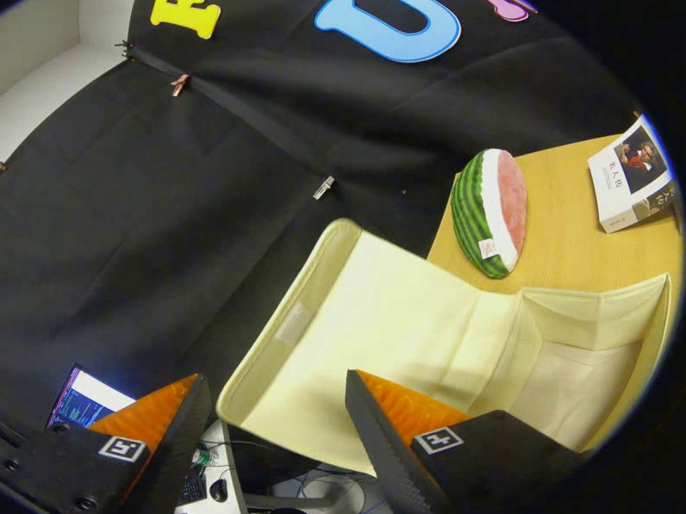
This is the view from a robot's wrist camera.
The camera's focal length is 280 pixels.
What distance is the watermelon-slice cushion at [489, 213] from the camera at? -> 43.9cm
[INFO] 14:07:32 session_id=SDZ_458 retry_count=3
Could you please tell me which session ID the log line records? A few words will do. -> Session ID SDZ_458
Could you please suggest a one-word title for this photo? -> Gripper
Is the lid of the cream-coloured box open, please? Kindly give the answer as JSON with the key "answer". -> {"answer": "yes"}
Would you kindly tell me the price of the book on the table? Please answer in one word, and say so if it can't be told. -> Unknown
